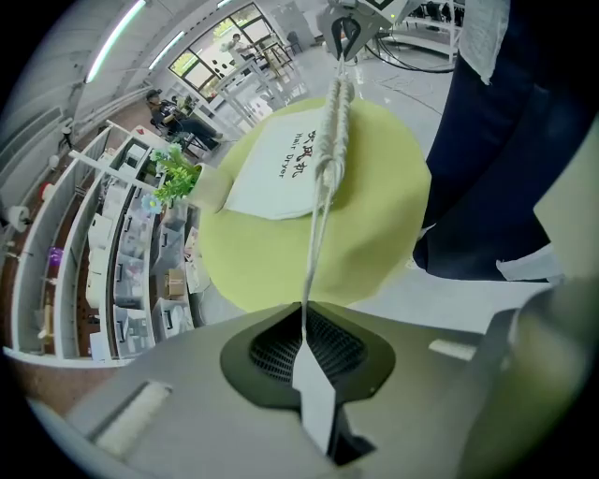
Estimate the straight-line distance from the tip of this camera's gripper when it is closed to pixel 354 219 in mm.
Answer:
103

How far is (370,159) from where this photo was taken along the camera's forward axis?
0.577 ft

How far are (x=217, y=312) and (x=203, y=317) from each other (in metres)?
0.295

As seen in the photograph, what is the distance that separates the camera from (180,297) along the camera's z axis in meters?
1.143

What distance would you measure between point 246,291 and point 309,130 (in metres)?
0.311

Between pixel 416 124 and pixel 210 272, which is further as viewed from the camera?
pixel 416 124

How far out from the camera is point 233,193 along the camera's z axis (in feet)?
0.921

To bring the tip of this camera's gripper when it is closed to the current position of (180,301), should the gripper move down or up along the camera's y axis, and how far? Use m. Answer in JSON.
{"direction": "down", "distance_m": 0.613}

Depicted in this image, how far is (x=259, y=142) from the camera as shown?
0.963 feet

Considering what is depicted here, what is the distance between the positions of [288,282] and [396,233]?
147 millimetres

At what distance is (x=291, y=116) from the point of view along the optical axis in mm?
275

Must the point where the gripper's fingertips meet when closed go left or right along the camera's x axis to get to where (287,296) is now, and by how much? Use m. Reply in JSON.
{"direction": "left", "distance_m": 0.028}

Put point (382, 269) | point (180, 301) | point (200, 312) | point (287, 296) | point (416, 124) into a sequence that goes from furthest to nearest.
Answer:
point (200, 312) → point (180, 301) → point (416, 124) → point (287, 296) → point (382, 269)

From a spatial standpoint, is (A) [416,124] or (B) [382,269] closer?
(B) [382,269]

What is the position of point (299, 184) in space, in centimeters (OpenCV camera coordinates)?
(-0.4, -7.6, 20.9)

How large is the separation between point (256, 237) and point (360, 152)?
0.210m

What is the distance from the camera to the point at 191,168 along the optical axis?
23.8cm

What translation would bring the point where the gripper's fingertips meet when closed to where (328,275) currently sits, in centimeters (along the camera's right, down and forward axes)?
(2.2, -0.6, 5.0)

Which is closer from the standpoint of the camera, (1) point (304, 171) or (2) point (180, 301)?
(1) point (304, 171)

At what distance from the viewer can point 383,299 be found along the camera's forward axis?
25.79 inches

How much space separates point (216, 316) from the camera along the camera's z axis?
45.87 inches

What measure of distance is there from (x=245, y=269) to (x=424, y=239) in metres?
0.759

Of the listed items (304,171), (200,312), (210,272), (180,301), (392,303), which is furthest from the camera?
(200,312)

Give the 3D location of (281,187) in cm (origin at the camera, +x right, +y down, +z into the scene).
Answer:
(-3.5, -7.7, 22.4)

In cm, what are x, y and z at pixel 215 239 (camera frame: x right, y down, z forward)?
(-19.0, 1.0, 28.2)

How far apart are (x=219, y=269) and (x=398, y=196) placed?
32.3 cm

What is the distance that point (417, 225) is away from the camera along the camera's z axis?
0.453 feet
